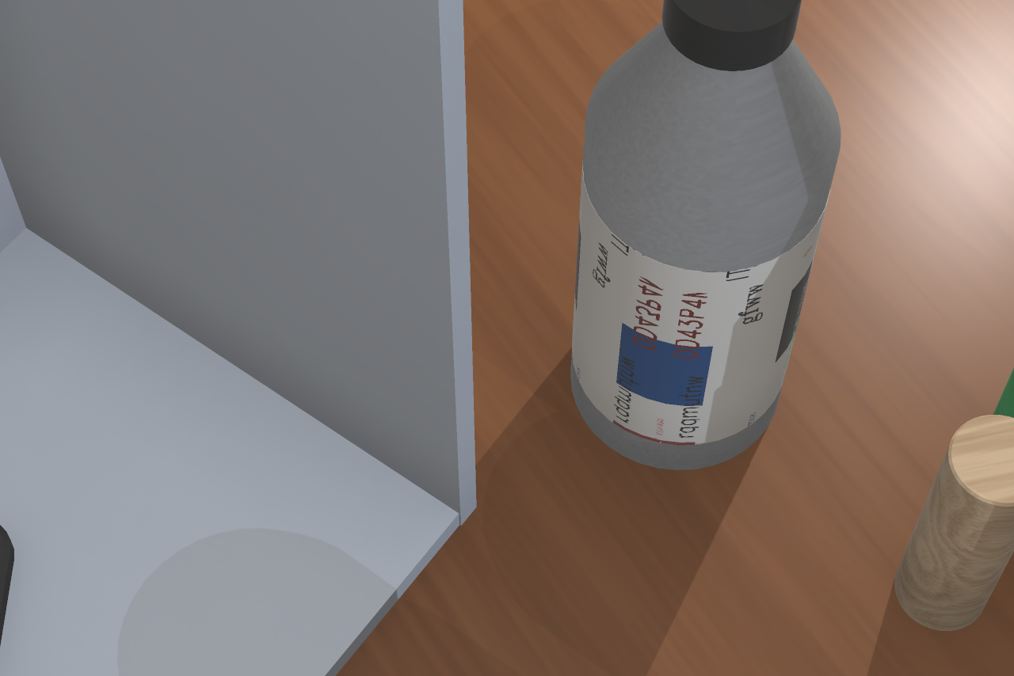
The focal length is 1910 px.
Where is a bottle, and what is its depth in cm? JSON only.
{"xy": [698, 230], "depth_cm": 44.5}
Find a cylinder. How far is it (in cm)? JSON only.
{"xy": [962, 529], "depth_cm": 47.0}
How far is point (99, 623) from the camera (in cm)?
51.2
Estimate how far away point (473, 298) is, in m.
0.576
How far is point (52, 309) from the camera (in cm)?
56.5
